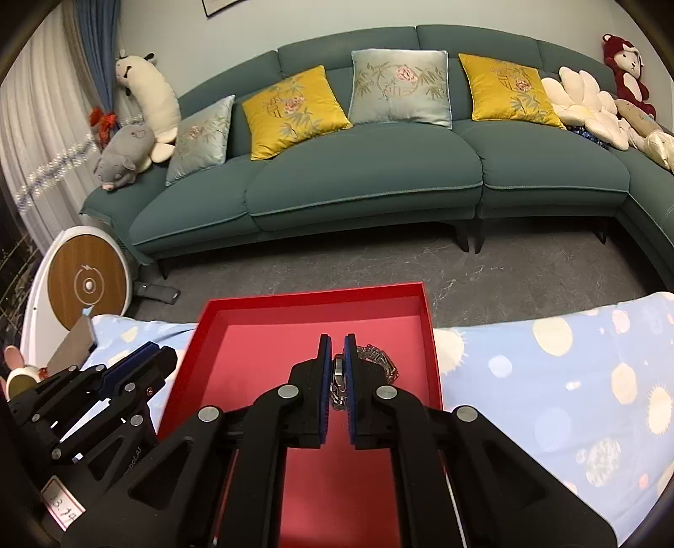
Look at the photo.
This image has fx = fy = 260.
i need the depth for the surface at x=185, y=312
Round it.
~0.95 meters
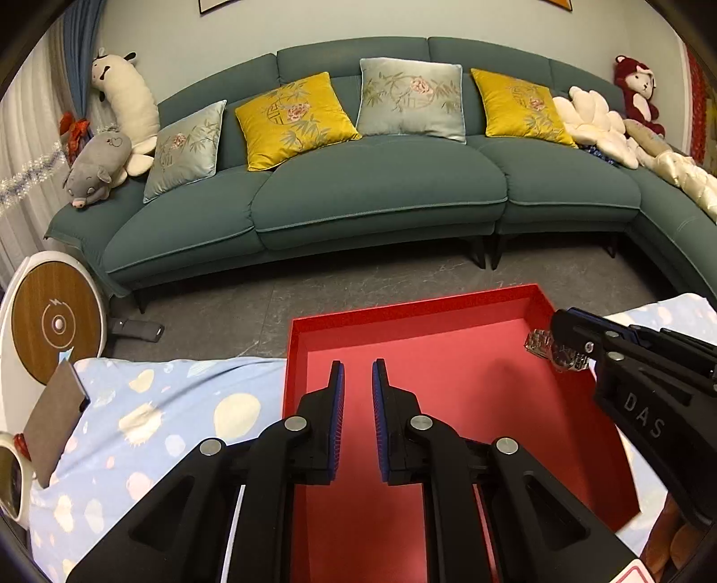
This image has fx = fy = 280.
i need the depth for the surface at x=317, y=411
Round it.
~0.08 meters
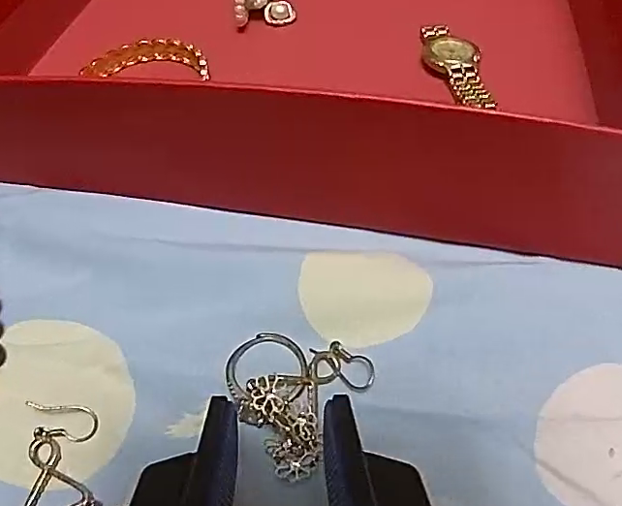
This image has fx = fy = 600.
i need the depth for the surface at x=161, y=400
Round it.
~0.14 meters
